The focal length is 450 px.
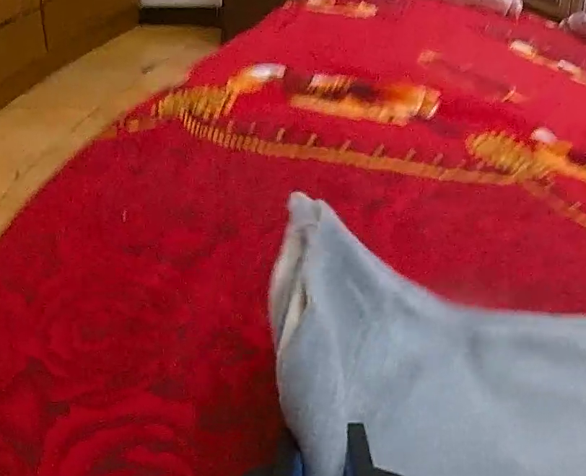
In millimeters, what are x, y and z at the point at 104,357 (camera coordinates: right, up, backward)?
(-85, -50, -179)

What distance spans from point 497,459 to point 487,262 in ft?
0.408

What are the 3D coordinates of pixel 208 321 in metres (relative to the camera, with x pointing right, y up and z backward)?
(-0.039, -0.037, -0.197)

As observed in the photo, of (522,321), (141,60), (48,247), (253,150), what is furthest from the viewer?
(141,60)

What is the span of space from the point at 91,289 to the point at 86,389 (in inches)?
2.34

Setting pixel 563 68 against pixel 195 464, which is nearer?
pixel 195 464

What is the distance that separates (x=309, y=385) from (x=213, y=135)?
0.263 meters

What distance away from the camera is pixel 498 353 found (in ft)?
0.603

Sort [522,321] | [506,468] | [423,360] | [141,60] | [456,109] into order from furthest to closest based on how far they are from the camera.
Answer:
[141,60], [456,109], [522,321], [423,360], [506,468]

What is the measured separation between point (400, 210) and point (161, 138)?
19.2 centimetres

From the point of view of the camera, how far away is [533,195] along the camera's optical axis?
0.313 meters

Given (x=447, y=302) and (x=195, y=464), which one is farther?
(x=447, y=302)

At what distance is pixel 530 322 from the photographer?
0.198 m

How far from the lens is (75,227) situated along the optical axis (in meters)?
0.249

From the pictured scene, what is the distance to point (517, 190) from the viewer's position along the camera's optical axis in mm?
314

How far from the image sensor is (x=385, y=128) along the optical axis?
1.182 ft

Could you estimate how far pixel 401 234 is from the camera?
25.0 cm

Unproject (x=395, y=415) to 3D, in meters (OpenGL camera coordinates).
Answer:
(0.039, -0.067, -0.157)

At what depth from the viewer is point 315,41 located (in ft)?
1.959

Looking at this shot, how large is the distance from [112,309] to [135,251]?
0.041 metres

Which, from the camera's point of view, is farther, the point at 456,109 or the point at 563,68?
the point at 563,68

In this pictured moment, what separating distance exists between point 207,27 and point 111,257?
7.553 feet

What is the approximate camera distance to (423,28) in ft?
2.566
